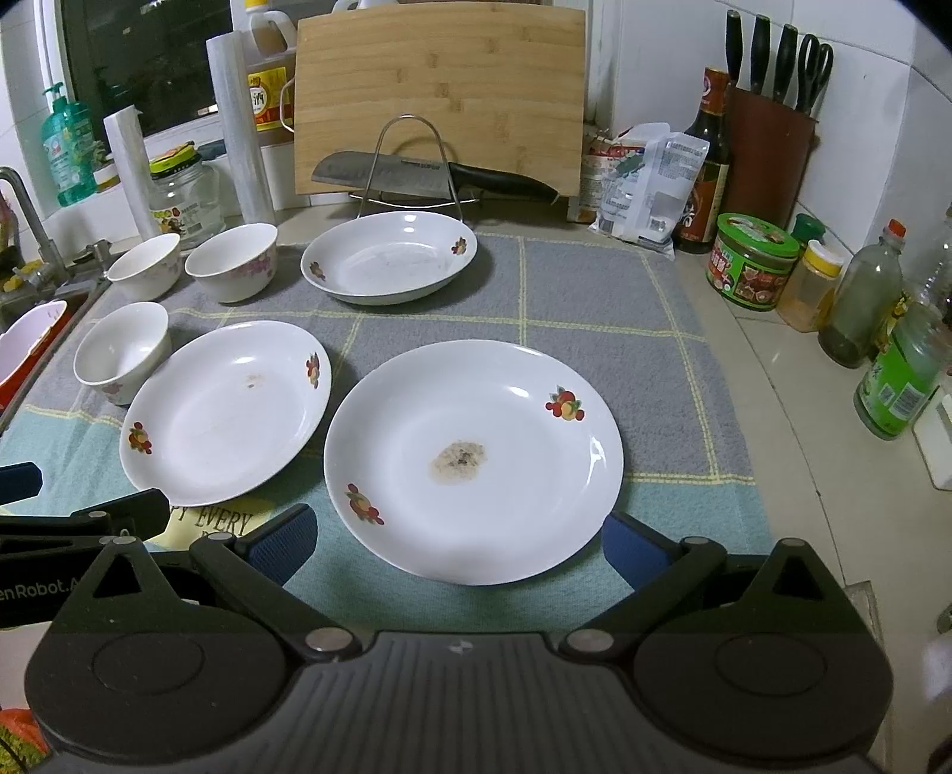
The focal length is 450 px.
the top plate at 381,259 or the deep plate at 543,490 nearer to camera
the deep plate
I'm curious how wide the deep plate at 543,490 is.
The deep plate at 543,490: about 0.178 meters.
